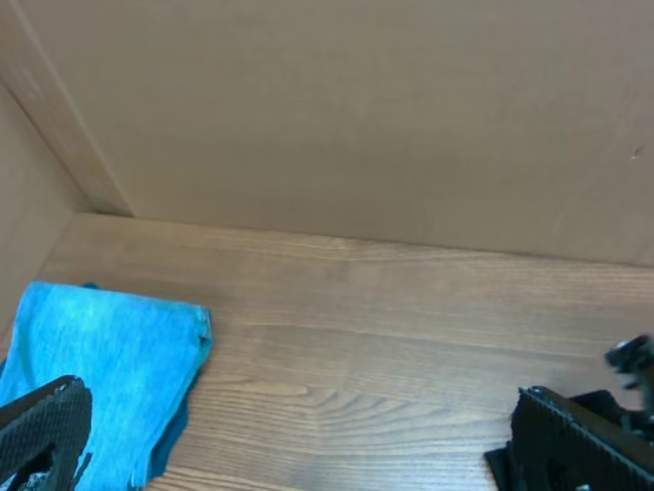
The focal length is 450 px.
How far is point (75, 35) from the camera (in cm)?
51.1
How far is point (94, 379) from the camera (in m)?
0.545
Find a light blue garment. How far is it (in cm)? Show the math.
Position in the image: (127, 340)
Opposite edges: (11, 345), (174, 411)
Span in pixels = √((174 − 11)² + (411 − 345)²) = 176 px
Physical span ≈ 21.6 cm
Depth = focal length × physical span / span in pixels = 450 × 21.6 / 176 = 55.2 cm
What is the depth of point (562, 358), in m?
0.609
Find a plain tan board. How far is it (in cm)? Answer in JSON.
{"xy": [499, 122], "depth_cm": 52.1}
